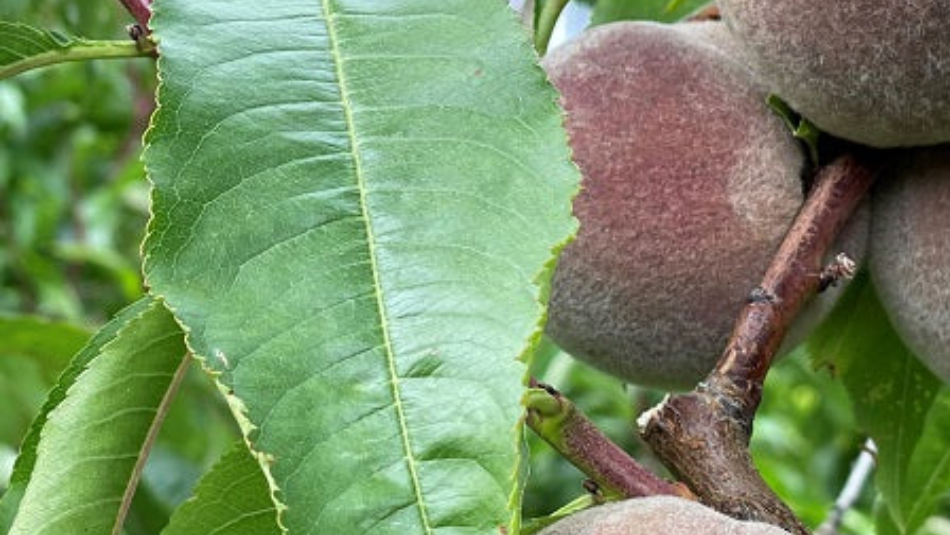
Input: So how far away from us is pixel column 410, row 342 in this picture? (in millimeters)
Output: roughly 365 mm
Input: So how far away from us is the green leaf at column 370, row 289 in this picture? (in millimeters)
Output: roughly 370 mm
Input: So how far away from us is pixel column 671, row 268 in this picture? (in millimeters)
Output: roughly 476 mm
Input: So how far away from us is pixel column 473, row 60 in this picture? (in millimeters)
Output: roughly 397 mm
Input: So how far away from us is the small twig at column 590, row 449 in this picture? (in millimeters)
Output: roughly 436 mm
